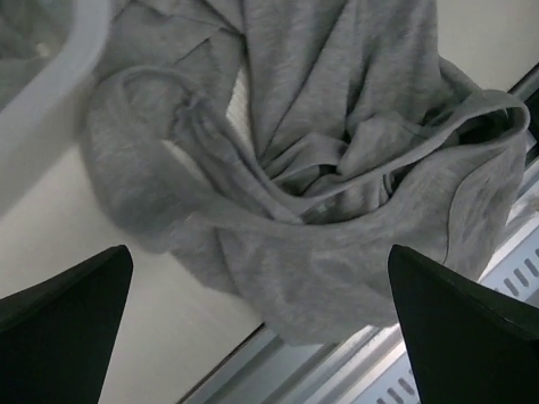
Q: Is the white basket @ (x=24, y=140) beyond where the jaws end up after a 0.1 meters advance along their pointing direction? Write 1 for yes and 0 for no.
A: 0
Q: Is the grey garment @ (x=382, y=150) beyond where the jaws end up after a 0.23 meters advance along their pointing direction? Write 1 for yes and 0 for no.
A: 0
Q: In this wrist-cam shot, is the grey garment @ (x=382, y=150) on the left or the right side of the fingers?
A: right
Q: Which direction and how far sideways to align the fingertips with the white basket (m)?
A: left: 0.097
